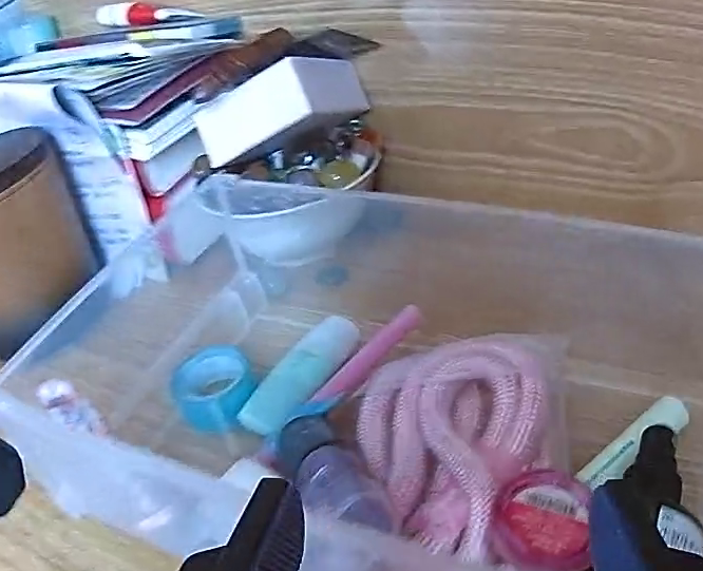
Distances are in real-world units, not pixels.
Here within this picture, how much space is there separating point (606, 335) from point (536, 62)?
0.155 metres

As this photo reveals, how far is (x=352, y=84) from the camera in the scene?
1.205 ft

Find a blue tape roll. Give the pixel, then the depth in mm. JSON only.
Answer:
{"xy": [213, 386], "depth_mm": 290}

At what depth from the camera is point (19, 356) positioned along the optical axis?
0.227m

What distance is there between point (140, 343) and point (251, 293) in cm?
7.5

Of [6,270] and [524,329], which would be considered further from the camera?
[6,270]

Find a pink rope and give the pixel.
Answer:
(456, 424)

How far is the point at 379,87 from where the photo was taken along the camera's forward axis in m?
0.378

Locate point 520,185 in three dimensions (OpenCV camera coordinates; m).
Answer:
(0.098, -0.059, 0.369)

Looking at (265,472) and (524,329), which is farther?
(524,329)

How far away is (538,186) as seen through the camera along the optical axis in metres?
0.364

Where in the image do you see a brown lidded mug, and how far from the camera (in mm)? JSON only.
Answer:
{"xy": [0, 236], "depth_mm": 306}

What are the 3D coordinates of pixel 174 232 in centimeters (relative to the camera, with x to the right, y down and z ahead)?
(-8.3, -2.5, 29.8)

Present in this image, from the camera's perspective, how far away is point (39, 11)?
18.30 inches

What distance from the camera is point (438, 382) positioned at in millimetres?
246

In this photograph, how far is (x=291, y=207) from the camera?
0.310 m

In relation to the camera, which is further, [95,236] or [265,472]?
[95,236]

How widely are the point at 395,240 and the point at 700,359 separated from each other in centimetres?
14.4

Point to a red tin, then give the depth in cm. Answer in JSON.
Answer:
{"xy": [546, 522], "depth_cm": 16.9}

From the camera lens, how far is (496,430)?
0.221 m

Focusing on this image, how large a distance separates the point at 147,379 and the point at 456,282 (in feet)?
0.490
